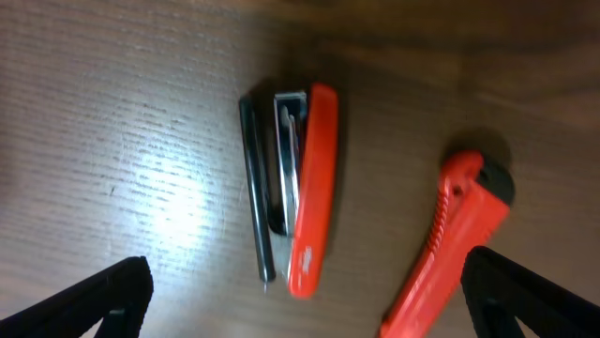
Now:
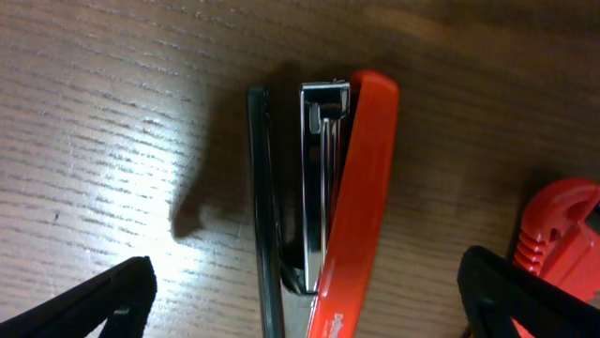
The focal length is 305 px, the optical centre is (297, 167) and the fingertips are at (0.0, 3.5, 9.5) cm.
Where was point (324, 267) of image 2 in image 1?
[297, 215]
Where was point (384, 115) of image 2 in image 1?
[328, 113]
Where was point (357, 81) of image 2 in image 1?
[311, 91]
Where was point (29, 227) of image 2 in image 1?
[94, 198]
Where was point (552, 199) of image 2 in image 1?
[454, 166]
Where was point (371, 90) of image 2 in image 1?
[319, 97]
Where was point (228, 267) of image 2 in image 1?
[233, 223]
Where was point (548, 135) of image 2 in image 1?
[453, 121]
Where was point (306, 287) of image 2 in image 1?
[286, 231]
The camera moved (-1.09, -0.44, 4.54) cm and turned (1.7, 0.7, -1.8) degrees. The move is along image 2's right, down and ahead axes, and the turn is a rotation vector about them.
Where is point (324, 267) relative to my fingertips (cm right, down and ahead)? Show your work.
Same point in image 1: (297, 215)
Lens distortion: small
With the camera's turn undone = (297, 215) rotated by (-1.7, -0.7, 1.8) degrees = (292, 224)
Parallax in y = 224 − 267 = -43 px
Pixels from centre = 224 − 167 = 57 px
Depth = (focal length × move down − pixels from centre × move ahead) ÷ parallax = (305 × (-0.44) − 57 × 4.54) ÷ (-43) = (-134.2 − 258.78) ÷ (-43) = -392.98 ÷ (-43) = 9.1 cm
Right of the camera = (x − centre x) × depth ÷ focal length = (324 − 297) × 9.1 ÷ 305 = 0.8 cm
Down from the camera = (y − centre y) × depth ÷ focal length = (267 − 167) × 9.1 ÷ 305 = 3.0 cm
From the fingertips = (right, down, depth) − fingertips = (0.8, 3.0, 9.1) − (0.0, 3.5, 9.5) = (0.8, -0.5, -0.4) cm
If I closed now, would that point be between the fingertips? yes
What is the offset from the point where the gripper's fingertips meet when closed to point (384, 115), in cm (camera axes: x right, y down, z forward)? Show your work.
Same point in image 1: (328, 113)
Lens distortion: small
With the camera's turn undone = (328, 113) rotated by (-1.7, -0.7, 1.8) degrees = (326, 123)
Parallax in x = 326 − 384 = -58 px
Pixels from centre = 326 − 297 = 29 px
Depth = (focal length × move right − pixels from centre × move ahead) ÷ parallax = (305 × (-1.09) − 29 × 4.54) ÷ (-58) = (-332.45 − 131.66) ÷ (-58) = -464.11 ÷ (-58) = 8.0 cm
Right of the camera = (x − centre x) × depth ÷ focal length = (384 − 297) × 8.0 ÷ 305 = 2.3 cm
Down from the camera = (y − centre y) × depth ÷ focal length = (115 − 167) × 8.0 ÷ 305 = -1.4 cm
From the fingertips = (right, down, depth) − fingertips = (2.3, -1.4, 8.0) − (0.0, 3.5, 9.5) = (2.3, -4.9, -1.5) cm
If I closed now, would that point be between the fingertips? no
